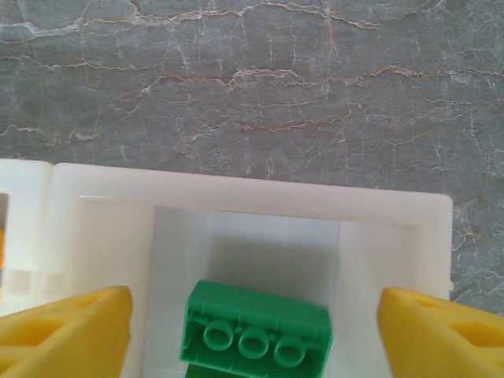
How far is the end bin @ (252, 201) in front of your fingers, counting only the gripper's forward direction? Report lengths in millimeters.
I'd say 11 mm.
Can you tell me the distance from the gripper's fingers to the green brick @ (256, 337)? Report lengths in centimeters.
That's about 4.3 cm.
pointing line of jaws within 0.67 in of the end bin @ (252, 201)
No.
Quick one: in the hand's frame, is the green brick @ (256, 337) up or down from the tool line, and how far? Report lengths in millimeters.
Go 39 mm down.
